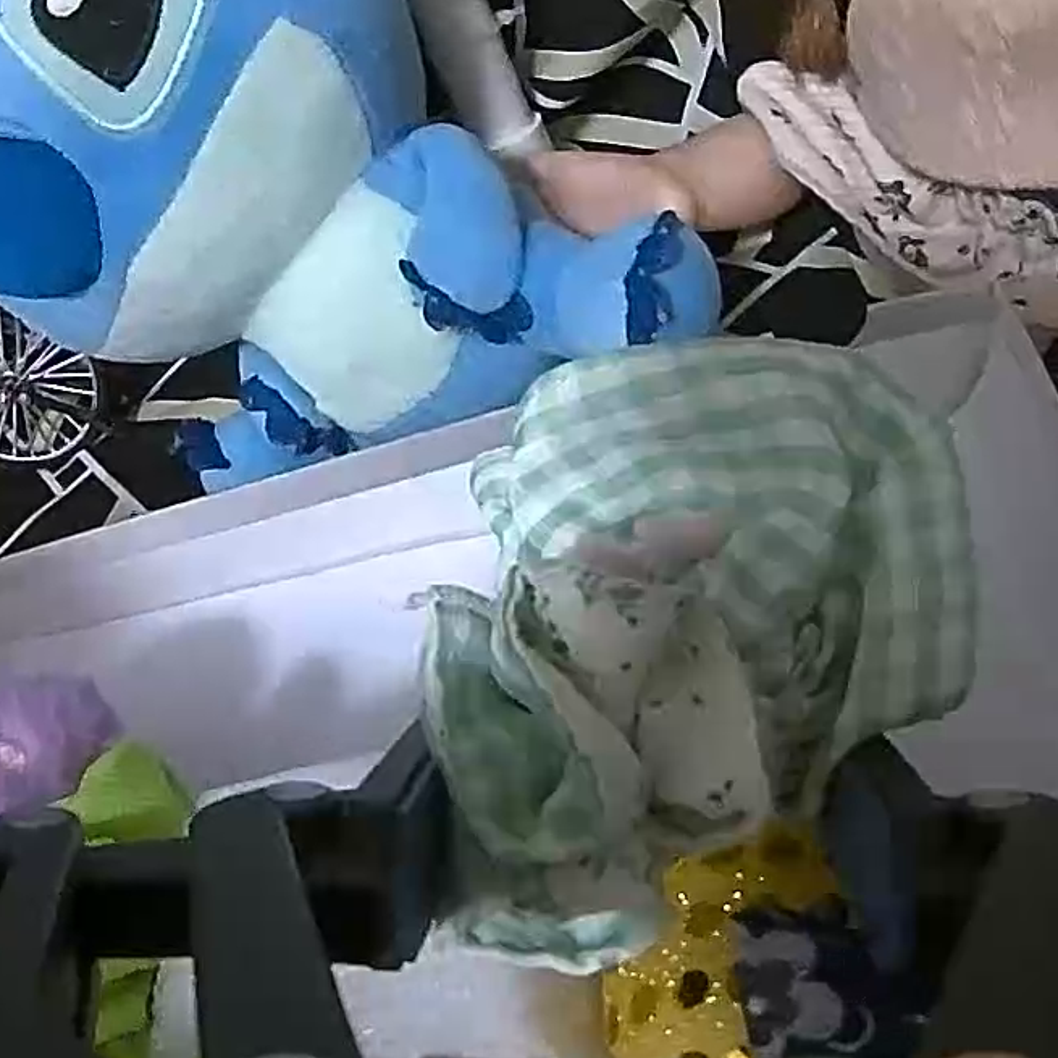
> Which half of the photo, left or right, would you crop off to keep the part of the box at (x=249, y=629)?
Right
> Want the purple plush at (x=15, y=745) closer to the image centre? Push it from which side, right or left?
Left
